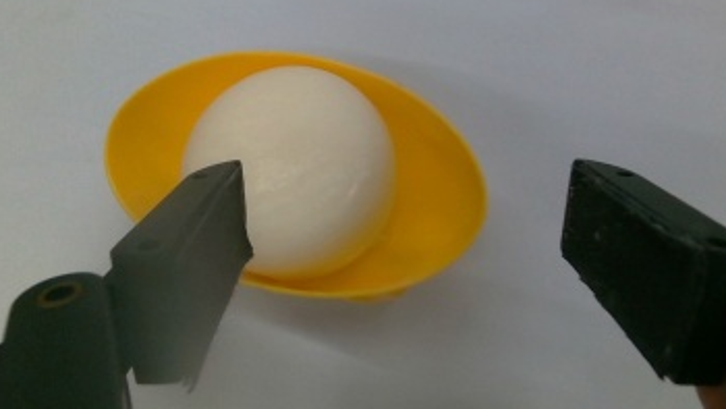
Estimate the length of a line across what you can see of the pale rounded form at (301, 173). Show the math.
Real size ≈ 6.8 cm
Opposite edges: (240, 83), (355, 253)
Size in the image = √((355 − 240)² + (253 − 83)²) = 205 px
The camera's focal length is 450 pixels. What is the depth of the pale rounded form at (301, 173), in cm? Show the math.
Distance from the camera = focal length × real size ÷ size in the image = 450 × 6.8 ÷ 205 = 14.9 cm
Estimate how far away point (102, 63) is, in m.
0.24
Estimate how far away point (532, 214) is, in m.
0.18
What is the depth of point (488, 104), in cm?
19.6
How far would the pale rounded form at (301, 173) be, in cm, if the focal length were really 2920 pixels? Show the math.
Distance from the camera = focal length × real size ÷ size in the image = 2920 × 6.8 ÷ 205 = 96.9 cm
